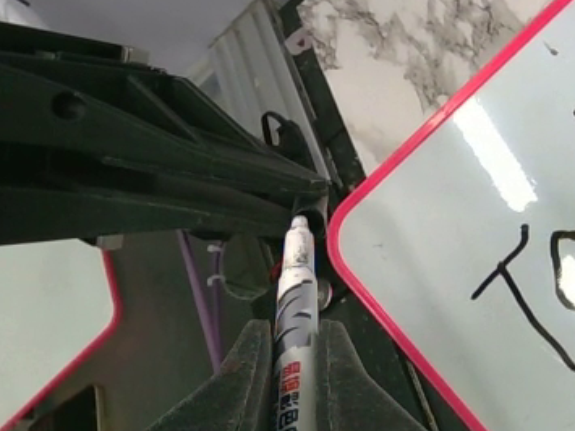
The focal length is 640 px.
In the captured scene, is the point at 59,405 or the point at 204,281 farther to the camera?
the point at 59,405

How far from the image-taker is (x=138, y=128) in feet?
0.641

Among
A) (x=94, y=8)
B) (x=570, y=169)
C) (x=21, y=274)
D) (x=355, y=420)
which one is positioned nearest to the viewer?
(x=355, y=420)

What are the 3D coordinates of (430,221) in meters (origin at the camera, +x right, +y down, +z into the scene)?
(0.068, 0.003, 0.299)

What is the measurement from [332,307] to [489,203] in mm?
267

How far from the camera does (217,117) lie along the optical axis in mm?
235

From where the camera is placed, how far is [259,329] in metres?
0.136

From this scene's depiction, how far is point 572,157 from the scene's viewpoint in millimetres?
276

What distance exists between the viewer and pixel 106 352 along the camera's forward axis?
73.4cm

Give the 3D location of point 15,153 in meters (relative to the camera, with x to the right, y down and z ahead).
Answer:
(-0.082, -0.019, 0.199)

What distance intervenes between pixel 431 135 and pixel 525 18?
257 millimetres

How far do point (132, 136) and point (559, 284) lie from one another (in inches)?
7.69

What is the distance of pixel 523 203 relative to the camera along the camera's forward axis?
0.284 m

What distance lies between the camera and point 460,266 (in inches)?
11.56

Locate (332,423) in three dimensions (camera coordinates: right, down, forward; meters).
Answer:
(0.006, 0.029, 0.086)

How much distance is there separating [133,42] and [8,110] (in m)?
0.601

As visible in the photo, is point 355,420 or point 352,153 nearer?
point 355,420

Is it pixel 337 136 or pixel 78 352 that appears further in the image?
pixel 78 352

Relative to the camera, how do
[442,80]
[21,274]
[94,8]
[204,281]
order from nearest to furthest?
[442,80] < [204,281] < [94,8] < [21,274]

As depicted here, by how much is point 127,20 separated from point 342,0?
243 mm

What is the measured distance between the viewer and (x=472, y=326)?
0.955ft

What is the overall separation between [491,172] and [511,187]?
1.1 cm

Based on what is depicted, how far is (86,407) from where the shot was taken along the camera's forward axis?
2.385 feet
